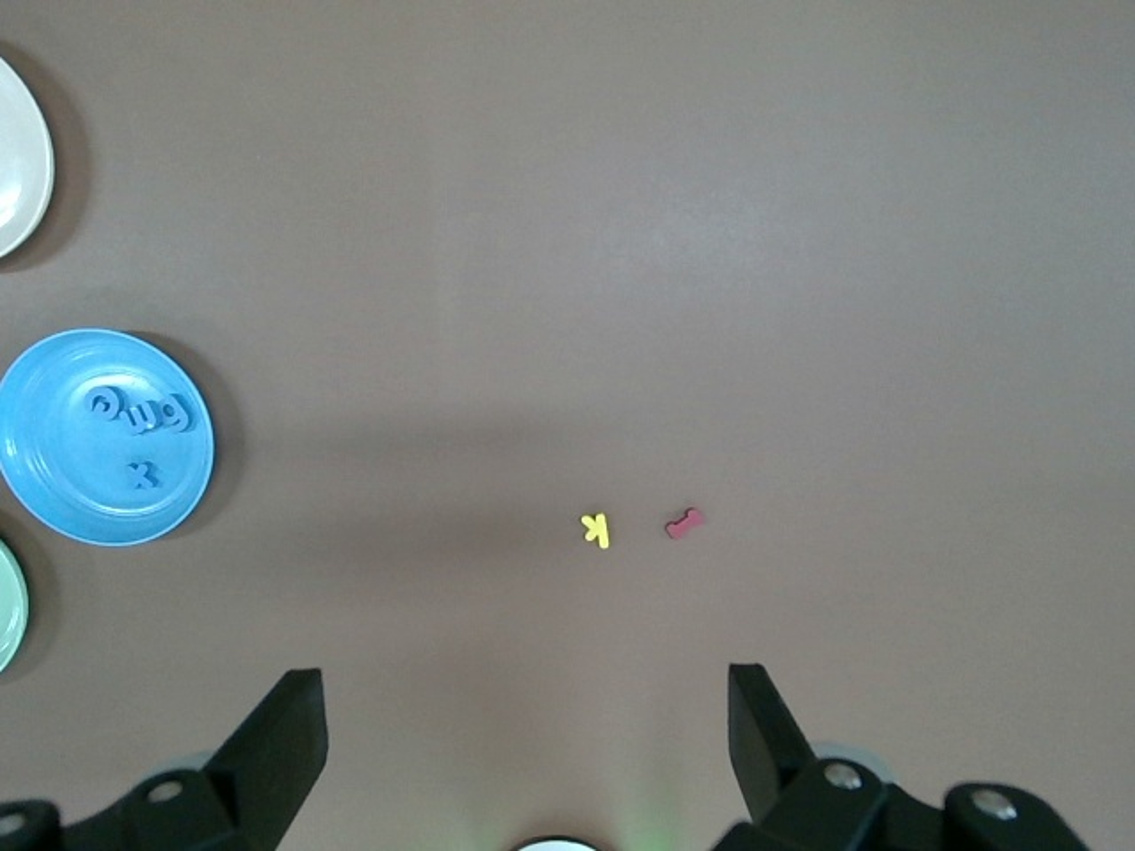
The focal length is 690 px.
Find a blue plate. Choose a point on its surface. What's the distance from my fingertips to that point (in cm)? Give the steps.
Where the fingertips would meet: at (526, 678), depth ≈ 16.4 cm
Blue plate: at (103, 421), depth ≈ 62.4 cm
Ahead = object depth − fingertip depth = 62.4 − 16.4 = 46.0 cm
Right of the fingertips ≈ -41.8 cm
Down from the fingertips ≈ -6.6 cm
Total distance = √(ahead² + right² + down²) = √(46.0² + (-41.8)² + (-6.6)²) = 62.5 cm
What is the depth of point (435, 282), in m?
0.61
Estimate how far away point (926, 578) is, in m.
0.65
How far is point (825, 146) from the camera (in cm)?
58.6
